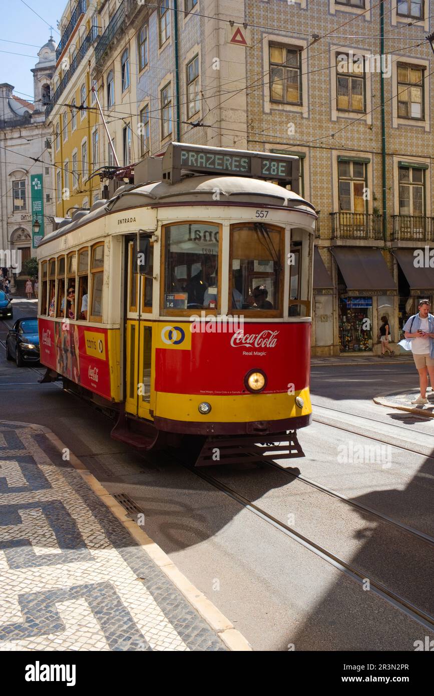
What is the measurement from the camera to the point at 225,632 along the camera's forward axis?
3.95 meters

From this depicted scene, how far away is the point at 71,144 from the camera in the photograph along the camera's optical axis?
143 ft

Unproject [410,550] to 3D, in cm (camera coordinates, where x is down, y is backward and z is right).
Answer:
(164, -545, 158)

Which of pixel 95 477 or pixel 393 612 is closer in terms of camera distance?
pixel 393 612

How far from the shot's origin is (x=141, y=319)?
8000mm

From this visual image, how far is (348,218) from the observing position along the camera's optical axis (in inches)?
1037

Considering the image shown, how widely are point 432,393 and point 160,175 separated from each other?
823 centimetres

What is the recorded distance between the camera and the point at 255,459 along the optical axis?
7730 mm

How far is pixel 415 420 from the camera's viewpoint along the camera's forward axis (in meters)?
11.4

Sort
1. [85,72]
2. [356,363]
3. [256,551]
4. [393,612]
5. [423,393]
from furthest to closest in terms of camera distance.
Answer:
[85,72] > [356,363] > [423,393] > [256,551] > [393,612]

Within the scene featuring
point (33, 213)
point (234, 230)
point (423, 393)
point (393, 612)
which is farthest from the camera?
point (33, 213)

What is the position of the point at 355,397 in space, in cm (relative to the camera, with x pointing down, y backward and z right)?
(106, -1427, 294)

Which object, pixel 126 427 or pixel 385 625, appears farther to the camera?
pixel 126 427

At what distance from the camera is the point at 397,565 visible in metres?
5.13

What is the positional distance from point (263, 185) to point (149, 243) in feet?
4.81

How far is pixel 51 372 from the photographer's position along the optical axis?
1454 centimetres

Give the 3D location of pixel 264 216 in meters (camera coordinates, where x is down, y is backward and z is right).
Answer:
(-1.46, -7.44, 0.53)

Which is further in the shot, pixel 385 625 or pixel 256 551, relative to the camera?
pixel 256 551

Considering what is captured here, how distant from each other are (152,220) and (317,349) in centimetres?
1901

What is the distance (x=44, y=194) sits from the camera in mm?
65562

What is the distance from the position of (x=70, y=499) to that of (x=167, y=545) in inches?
56.6

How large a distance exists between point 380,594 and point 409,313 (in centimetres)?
2418

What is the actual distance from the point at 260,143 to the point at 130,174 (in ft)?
44.9
